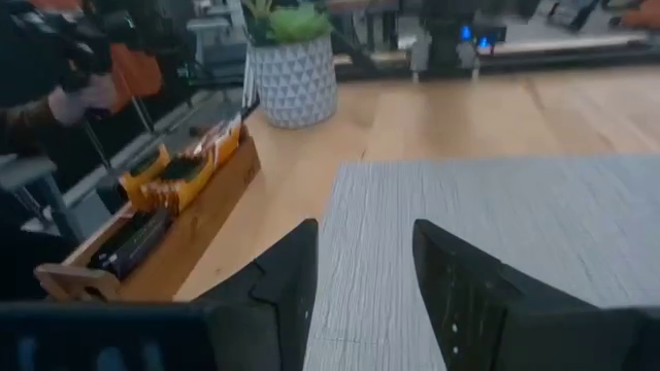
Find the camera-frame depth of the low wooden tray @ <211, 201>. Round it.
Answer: 34 cm
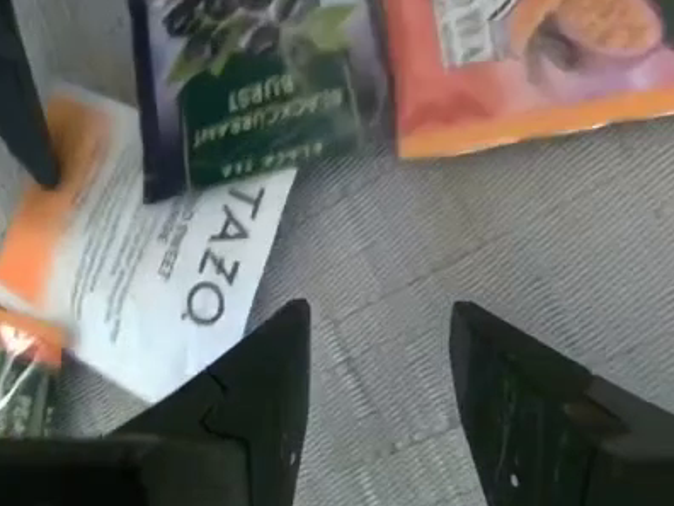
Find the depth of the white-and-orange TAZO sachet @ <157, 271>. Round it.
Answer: 13 cm
